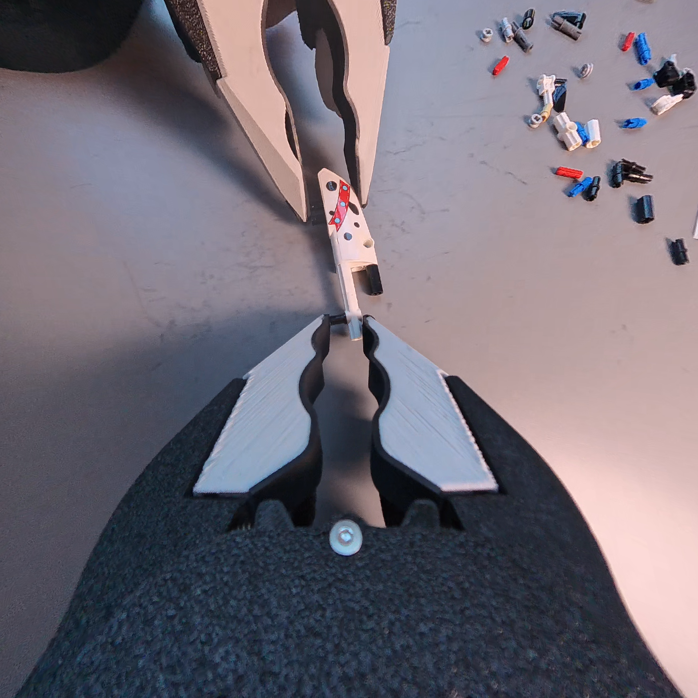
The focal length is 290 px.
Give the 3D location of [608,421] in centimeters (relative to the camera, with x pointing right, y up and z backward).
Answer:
(14.1, -4.0, -15.9)

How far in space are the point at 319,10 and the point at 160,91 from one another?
0.12m

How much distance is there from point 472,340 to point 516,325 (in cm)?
2.8

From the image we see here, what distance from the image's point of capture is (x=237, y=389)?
9.0 cm

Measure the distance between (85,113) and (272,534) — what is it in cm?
25.8

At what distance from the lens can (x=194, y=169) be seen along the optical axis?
17.4 centimetres

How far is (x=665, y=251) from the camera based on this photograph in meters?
0.18

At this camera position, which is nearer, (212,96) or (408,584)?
(408,584)

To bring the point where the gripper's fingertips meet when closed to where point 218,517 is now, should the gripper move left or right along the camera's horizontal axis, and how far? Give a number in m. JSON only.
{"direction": "left", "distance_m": 0.026}

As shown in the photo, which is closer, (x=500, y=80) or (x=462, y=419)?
(x=462, y=419)

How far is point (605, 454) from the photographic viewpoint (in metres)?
0.15

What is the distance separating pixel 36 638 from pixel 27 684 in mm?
140

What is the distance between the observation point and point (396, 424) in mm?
79

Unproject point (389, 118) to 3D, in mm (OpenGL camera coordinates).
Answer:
(26, 151, -192)

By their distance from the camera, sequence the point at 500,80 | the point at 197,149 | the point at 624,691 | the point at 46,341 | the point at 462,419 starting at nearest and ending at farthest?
the point at 624,691
the point at 462,419
the point at 46,341
the point at 197,149
the point at 500,80

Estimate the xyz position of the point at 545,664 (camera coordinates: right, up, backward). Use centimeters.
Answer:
(2.6, -4.2, -3.9)

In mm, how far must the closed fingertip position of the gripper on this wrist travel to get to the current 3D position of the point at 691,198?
246

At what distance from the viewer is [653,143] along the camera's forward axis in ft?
0.66

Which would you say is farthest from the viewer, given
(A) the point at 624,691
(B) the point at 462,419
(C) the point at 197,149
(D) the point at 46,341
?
(C) the point at 197,149

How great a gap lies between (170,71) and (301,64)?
83 mm

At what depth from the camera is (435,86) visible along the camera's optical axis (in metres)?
0.20

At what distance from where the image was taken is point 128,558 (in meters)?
0.05

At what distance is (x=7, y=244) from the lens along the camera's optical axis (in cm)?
15.6

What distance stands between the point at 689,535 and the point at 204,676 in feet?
0.75

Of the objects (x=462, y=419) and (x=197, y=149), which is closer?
(x=462, y=419)

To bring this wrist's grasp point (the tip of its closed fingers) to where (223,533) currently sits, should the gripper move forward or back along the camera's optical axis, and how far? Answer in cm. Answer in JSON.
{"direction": "back", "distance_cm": 9.7}

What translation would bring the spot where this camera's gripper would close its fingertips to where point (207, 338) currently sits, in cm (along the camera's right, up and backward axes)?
(-7.4, -0.9, -0.1)
